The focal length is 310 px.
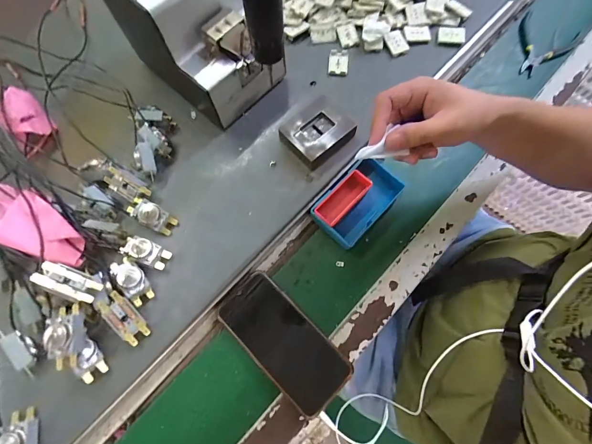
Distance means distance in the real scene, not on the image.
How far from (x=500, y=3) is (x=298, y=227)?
504 millimetres

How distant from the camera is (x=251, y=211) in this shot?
401 mm

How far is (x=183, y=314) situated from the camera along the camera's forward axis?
1.186ft

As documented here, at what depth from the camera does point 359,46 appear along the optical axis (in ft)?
1.553

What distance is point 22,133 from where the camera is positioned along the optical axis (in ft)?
1.310

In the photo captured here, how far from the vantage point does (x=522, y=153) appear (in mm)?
331

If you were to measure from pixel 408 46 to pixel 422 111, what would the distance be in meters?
0.252

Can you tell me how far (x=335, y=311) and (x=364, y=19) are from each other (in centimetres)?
43.1

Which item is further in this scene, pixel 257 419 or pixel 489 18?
pixel 489 18

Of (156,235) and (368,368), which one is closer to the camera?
(156,235)

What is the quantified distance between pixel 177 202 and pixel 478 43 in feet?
1.742

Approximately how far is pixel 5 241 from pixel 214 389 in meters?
0.281

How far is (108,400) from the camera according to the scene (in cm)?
33.2

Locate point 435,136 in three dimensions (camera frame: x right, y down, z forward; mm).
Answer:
(122, -75, 273)

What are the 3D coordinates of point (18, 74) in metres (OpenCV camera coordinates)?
(-0.401, -0.213, 0.452)

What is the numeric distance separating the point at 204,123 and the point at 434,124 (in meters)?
0.304

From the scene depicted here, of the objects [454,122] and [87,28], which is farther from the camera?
[87,28]

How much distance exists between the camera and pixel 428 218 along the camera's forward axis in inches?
17.18

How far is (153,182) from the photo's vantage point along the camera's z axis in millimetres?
407

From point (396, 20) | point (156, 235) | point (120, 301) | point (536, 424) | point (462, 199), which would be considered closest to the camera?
point (536, 424)

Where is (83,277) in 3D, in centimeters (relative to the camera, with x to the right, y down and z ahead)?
(-22.5, 5.9, 33.2)

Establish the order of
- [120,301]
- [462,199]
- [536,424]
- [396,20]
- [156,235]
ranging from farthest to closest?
[396,20]
[462,199]
[156,235]
[120,301]
[536,424]

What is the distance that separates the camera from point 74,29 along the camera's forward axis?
0.483 meters
